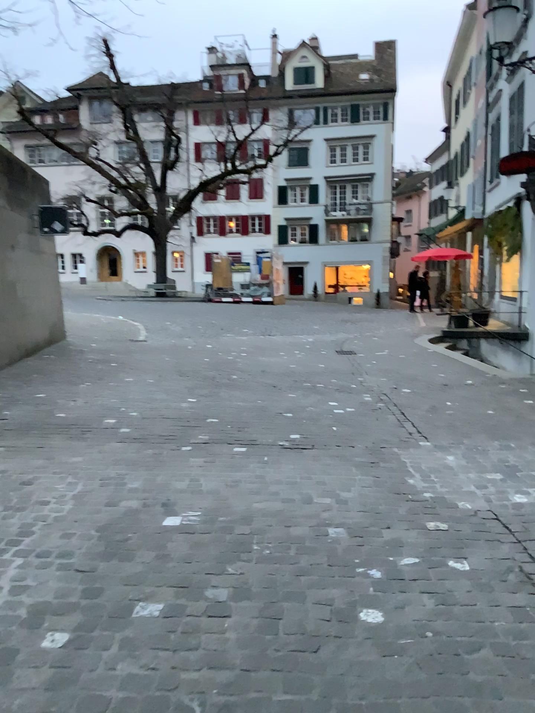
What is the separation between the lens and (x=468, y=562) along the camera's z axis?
9.22ft

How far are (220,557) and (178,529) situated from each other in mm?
387

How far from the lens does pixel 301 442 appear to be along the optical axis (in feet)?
15.7

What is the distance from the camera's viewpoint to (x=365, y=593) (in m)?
2.52

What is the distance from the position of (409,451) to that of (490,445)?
68 centimetres

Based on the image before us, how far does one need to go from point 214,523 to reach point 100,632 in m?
1.06

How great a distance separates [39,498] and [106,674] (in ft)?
5.78

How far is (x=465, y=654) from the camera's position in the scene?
2109 mm

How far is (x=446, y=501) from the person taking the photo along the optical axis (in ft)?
11.7

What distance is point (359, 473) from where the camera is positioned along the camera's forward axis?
4.07 meters

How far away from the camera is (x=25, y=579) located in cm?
256

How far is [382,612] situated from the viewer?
93.3 inches

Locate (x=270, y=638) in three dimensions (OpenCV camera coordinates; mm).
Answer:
(15, 1070, 2184)

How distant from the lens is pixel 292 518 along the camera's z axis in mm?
3289

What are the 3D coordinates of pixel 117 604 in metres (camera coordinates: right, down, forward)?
(-0.60, 1.03, 2.37)

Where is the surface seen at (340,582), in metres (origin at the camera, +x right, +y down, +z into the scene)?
(0.32, 1.03, 2.61)
